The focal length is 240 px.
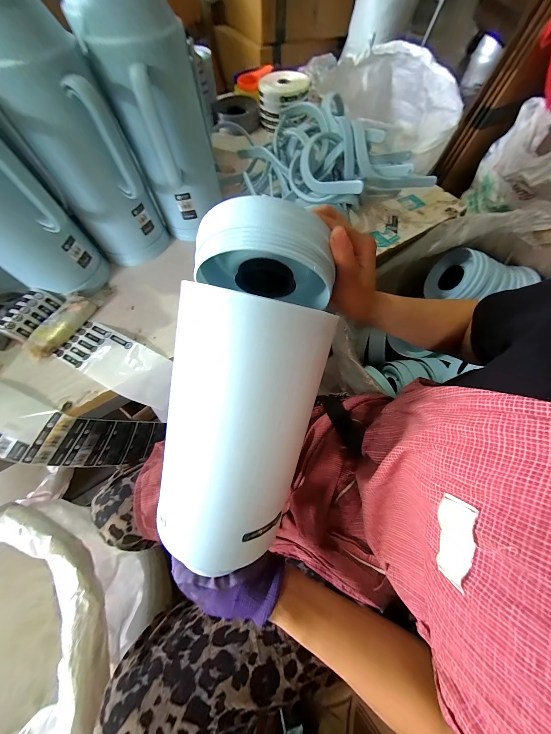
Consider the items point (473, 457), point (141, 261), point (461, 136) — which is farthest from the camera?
point (461, 136)

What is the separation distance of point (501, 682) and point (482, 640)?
0.017m

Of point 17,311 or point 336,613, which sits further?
point 17,311

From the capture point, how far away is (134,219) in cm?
49.1

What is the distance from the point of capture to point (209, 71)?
28.49 inches

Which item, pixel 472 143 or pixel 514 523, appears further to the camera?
pixel 472 143

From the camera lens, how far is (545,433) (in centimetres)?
15.0

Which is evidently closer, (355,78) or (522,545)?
(522,545)

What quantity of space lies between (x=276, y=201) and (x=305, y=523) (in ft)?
1.505

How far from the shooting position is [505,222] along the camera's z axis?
0.557m

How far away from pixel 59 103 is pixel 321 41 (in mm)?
2310

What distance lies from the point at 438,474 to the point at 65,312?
64.0 centimetres

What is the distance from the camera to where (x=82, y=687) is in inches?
12.76

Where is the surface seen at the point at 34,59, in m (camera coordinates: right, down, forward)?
(-0.304, -0.388, 0.304)

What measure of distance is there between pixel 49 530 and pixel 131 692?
0.904 ft

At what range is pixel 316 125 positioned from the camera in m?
0.568

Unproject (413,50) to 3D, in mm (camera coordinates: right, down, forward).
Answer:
(376, -861, 655)

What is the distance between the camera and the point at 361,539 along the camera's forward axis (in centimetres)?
34.4

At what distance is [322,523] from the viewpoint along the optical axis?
0.367m

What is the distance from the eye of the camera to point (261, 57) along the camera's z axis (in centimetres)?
156.5

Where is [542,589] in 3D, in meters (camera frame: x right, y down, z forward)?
(0.149, 0.124, 0.134)

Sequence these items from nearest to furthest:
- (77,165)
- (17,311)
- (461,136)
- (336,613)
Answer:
(336,613)
(77,165)
(17,311)
(461,136)

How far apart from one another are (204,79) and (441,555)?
3.820ft
